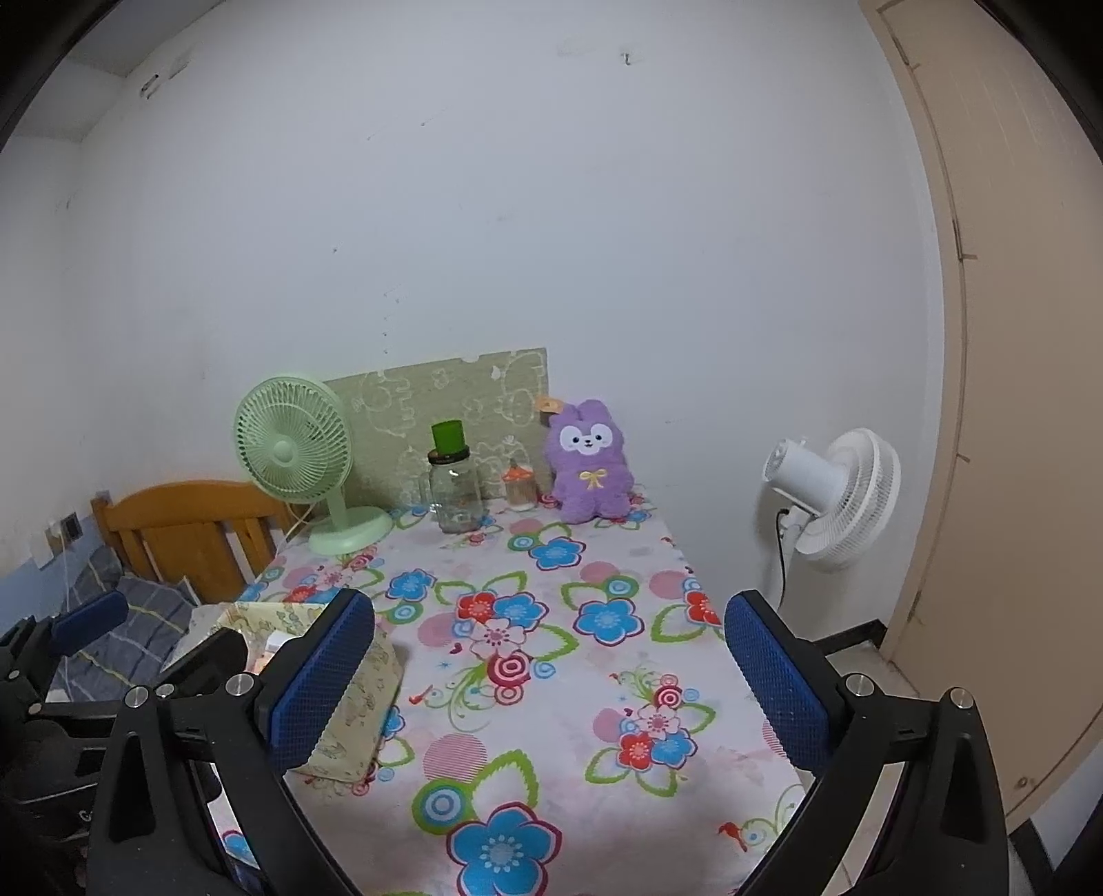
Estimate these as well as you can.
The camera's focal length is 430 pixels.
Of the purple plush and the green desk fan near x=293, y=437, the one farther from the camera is the purple plush.
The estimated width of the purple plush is 12.4 cm.
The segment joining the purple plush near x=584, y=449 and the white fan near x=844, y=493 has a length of 49.0 cm.
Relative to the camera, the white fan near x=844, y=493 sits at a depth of 63.5 cm.
